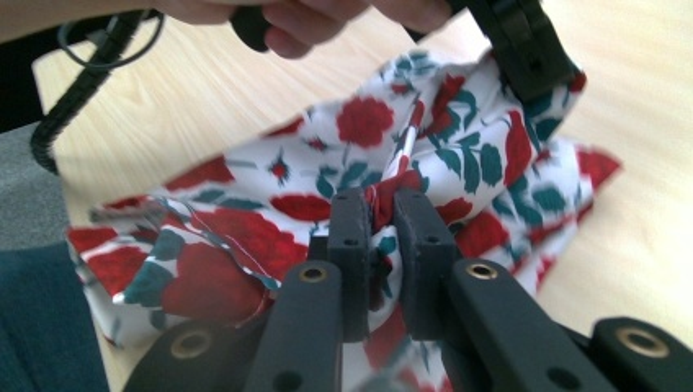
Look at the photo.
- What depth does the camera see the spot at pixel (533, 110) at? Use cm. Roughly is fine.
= 17
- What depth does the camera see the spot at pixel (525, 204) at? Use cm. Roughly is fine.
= 17
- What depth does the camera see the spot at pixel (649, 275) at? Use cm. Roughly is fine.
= 17
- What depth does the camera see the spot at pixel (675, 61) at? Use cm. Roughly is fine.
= 28
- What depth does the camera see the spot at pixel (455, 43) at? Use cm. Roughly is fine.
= 33
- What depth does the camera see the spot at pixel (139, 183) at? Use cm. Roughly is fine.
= 24
